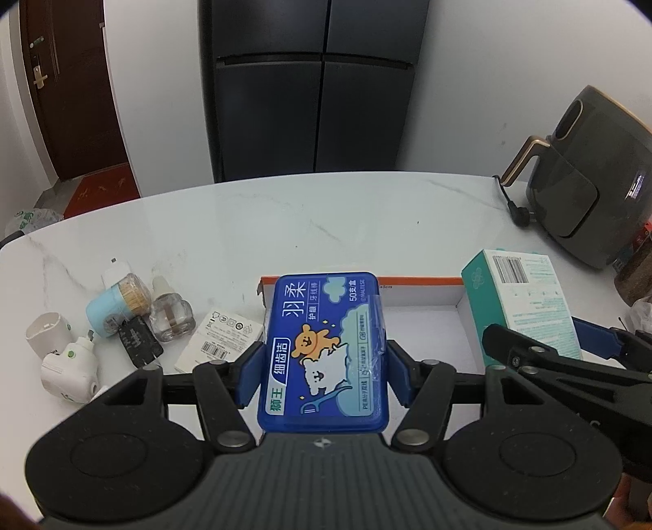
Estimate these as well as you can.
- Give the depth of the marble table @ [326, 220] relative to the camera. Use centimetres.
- 41.7 cm
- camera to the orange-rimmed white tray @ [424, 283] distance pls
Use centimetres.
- 30.5 cm
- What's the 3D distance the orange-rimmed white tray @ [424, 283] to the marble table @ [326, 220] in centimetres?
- 17.3 cm
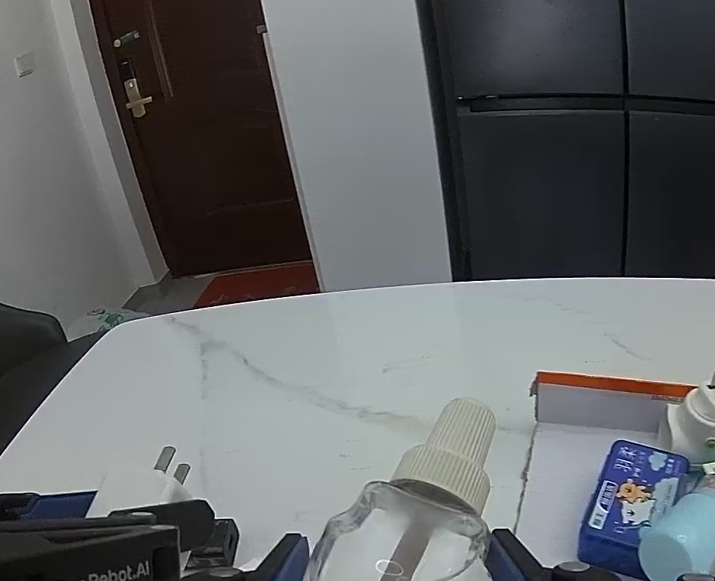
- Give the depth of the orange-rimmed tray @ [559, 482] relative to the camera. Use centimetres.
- 37.2 cm
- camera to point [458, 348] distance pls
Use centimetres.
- 54.8 cm
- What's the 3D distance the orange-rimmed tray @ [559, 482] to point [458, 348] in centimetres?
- 19.8 cm
